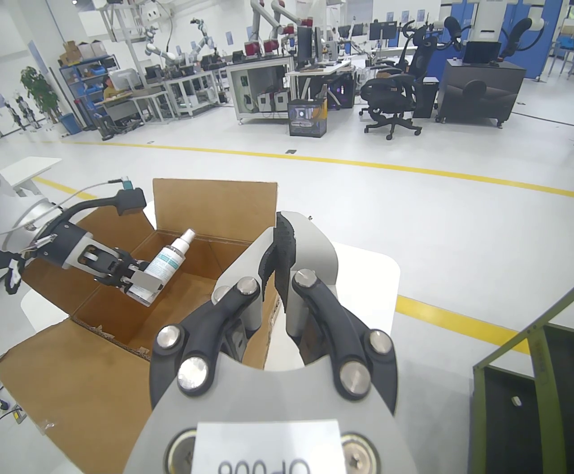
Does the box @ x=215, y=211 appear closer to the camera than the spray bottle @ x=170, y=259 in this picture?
no

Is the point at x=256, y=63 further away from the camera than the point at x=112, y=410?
yes

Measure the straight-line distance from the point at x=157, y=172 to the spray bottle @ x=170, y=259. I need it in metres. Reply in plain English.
Estimated: 2.7 m.

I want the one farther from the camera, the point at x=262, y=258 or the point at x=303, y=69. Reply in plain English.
The point at x=303, y=69 is the farther one.

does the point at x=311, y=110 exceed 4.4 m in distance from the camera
no

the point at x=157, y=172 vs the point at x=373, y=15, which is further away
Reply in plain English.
The point at x=373, y=15 is the farther one.

